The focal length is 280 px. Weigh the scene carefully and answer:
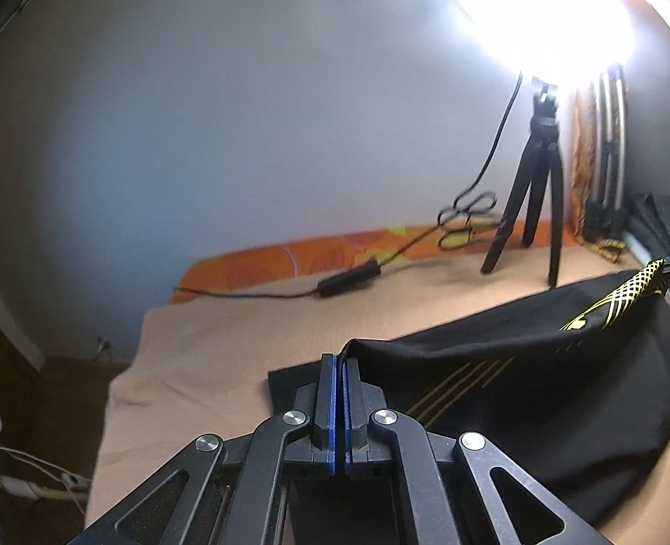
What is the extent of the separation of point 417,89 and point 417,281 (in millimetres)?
218

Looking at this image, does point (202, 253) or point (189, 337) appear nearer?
point (189, 337)

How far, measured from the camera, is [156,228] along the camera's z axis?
0.351 metres

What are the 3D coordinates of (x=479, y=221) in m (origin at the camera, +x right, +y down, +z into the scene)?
(0.203, -0.074, 0.355)

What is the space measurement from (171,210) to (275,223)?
151 millimetres

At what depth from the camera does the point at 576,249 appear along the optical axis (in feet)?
0.921

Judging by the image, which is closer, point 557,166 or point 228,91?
point 557,166

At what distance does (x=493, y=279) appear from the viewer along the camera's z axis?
266 millimetres

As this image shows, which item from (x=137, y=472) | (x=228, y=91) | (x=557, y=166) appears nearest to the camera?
(x=137, y=472)

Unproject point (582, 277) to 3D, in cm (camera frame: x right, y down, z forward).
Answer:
(28.9, 0.1, 23.5)

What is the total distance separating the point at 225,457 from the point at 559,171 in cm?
31.2

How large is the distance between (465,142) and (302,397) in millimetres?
338

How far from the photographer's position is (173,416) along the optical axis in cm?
19.0

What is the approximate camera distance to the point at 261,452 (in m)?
0.060

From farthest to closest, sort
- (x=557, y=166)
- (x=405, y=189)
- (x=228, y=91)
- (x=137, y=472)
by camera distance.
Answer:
1. (x=405, y=189)
2. (x=228, y=91)
3. (x=557, y=166)
4. (x=137, y=472)

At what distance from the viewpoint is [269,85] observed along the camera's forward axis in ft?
0.832

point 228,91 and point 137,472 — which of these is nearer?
point 137,472

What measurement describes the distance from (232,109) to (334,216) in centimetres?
18.8

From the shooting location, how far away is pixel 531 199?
0.255m

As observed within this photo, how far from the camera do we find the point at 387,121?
0.931 feet

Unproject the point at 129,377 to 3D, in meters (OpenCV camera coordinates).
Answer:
(-0.214, 0.104, 0.219)

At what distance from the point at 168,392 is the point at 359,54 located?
0.388 meters

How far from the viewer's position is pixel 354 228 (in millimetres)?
374
